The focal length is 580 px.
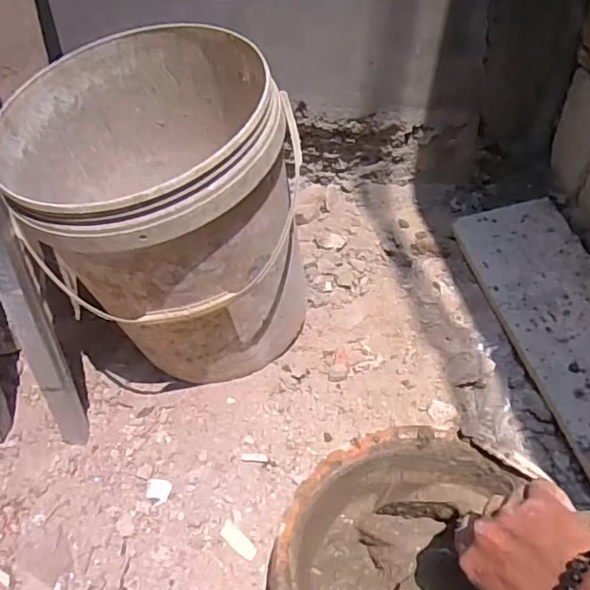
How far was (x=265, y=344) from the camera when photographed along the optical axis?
763 millimetres

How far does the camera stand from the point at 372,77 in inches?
35.89

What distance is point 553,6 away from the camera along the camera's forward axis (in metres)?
0.85

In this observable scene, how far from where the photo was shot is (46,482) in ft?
2.37

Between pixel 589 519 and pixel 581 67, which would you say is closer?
pixel 589 519

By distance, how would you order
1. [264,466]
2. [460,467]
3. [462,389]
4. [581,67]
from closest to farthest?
[460,467]
[264,466]
[462,389]
[581,67]

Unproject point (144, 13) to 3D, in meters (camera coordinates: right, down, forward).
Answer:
(-0.213, -0.397, 0.819)

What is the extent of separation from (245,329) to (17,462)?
1.123 feet

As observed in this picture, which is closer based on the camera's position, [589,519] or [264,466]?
[589,519]

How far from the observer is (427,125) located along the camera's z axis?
97.3cm

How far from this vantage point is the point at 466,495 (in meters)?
0.55

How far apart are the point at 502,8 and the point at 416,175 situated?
11.70 inches

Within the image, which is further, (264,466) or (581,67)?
(581,67)

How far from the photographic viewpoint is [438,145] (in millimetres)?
1001

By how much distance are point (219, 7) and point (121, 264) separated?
1.488 ft

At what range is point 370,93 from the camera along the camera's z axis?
36.67 inches

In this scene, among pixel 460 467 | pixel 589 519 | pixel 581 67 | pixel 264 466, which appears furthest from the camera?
pixel 581 67

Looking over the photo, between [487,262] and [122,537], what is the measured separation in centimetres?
64.9

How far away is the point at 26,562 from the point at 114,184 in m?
0.48

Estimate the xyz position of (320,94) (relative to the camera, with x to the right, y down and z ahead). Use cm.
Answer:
(4.1, -32.4, 93.5)

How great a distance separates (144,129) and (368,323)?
1.391 feet

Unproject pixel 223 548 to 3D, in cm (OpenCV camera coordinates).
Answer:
(-7.9, 27.8, 63.1)

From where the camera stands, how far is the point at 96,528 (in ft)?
2.19
